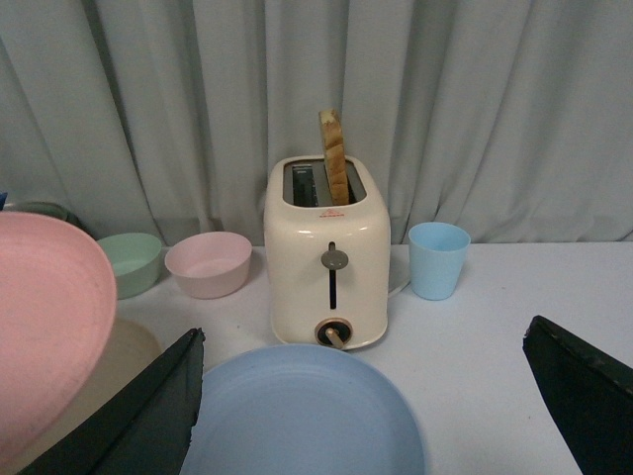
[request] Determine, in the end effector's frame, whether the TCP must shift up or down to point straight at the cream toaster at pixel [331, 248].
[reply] down
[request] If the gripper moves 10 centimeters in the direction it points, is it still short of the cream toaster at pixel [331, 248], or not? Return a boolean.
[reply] true
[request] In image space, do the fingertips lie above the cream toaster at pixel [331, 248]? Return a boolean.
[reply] false
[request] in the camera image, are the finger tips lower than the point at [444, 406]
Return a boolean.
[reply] false
